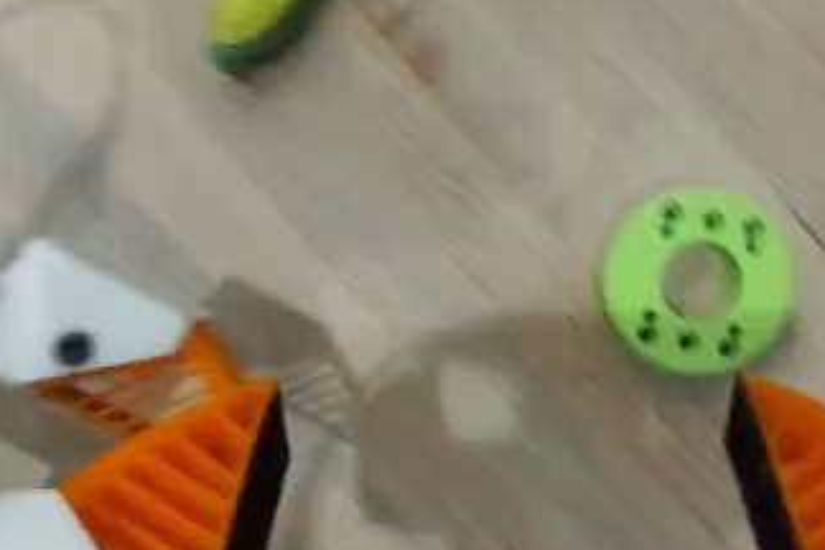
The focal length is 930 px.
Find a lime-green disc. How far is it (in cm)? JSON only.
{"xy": [698, 345], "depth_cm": 43.3}
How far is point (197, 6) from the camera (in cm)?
44.3
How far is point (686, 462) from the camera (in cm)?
45.1
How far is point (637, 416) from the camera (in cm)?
45.0
